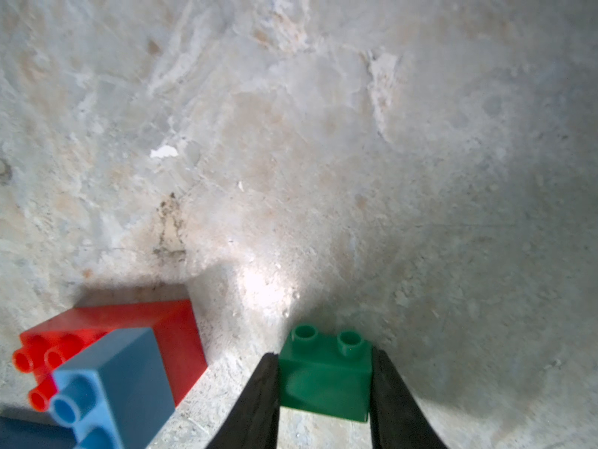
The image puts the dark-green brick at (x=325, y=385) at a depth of 8 centimetres.
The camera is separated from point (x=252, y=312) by 10 centimetres.
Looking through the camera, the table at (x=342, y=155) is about 8 centimetres away.
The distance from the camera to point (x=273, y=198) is 9 centimetres.
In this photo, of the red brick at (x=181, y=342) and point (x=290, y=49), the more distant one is the red brick at (x=181, y=342).
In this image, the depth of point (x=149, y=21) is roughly 8 centimetres.
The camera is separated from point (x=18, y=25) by 9 centimetres.
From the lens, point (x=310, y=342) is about 9 centimetres away.
